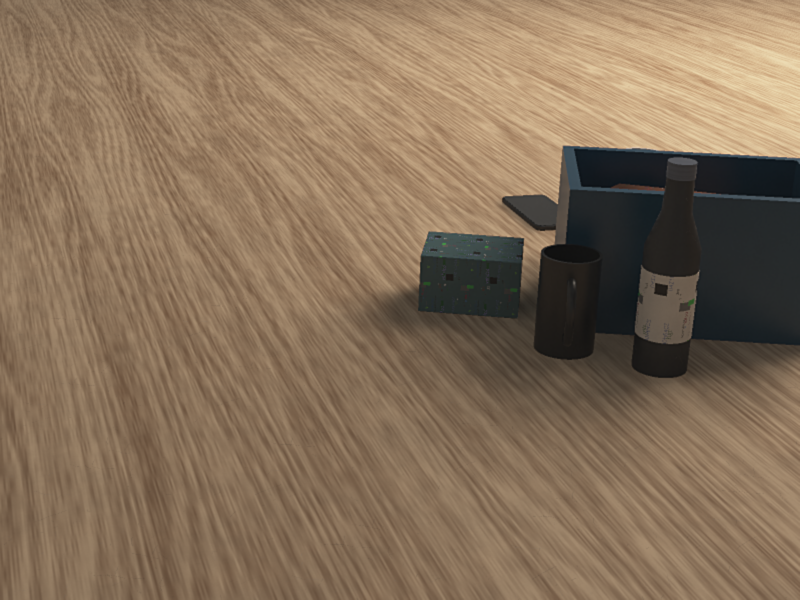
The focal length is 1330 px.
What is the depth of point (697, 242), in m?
1.381
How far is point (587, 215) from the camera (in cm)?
148.3
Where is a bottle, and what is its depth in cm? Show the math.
Position in the image: (669, 279)
Opposite edges: (657, 377), (683, 158)
Size in the image = √((683 − 657)² + (377 − 158)²) = 221 px
True size ≈ 23.7 cm
Depth = focal length × true size ÷ size in the image = 1330 × 23.7 ÷ 221 = 142.6 cm
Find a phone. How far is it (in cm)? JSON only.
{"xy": [534, 210], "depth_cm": 195.2}
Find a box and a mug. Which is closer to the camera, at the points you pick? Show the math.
Box: pixel (471, 274), depth ≈ 155.2 cm
Mug: pixel (567, 301), depth ≈ 140.0 cm
Depths: 140.0 < 155.2
Closer to the camera: mug
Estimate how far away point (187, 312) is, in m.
1.547
